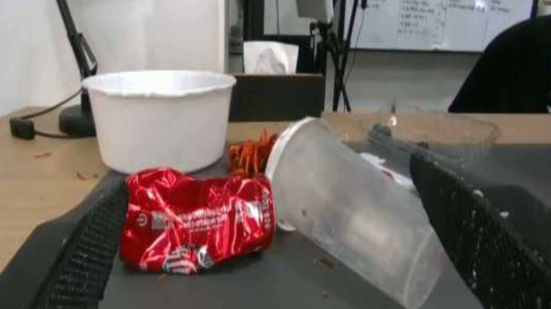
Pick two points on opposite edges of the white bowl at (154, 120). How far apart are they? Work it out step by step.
Real size: about 18.1 cm
Opposite edges: (95, 122), (227, 119)
Size in pixels = sqrt((227 - 95)^2 + (122 - 119)^2) = 132 px
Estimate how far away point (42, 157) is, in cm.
52.9
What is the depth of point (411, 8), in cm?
247.9
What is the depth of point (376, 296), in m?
0.26
